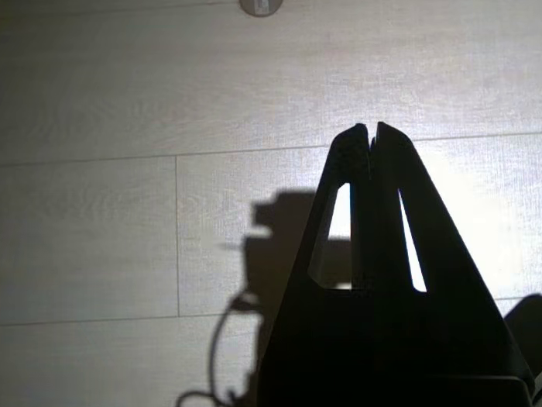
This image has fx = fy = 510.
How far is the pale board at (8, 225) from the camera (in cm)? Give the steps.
Actual size ≈ 19.4 cm
Edge pixels: (6, 168), (14, 322)
Apparent size = √((14 - 6)² + (322 - 168)²) = 154 px
Distance from the camera = focal length × actual size / apparent size = 510 × 19.4 / 154 = 64.2 cm
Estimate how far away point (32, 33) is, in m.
0.65
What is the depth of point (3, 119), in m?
0.64
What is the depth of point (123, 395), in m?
0.61
